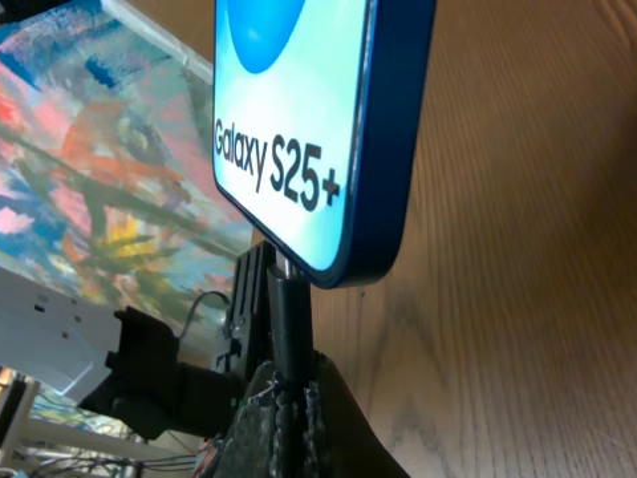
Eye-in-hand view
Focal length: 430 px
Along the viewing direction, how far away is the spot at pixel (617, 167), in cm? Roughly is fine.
28cm
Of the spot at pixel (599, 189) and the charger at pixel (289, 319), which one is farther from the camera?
the spot at pixel (599, 189)
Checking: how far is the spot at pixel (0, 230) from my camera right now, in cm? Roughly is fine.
114cm
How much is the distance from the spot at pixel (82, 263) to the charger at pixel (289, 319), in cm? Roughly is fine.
139cm
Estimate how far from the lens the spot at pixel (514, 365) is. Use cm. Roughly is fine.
27cm
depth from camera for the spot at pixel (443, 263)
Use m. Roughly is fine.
0.35m
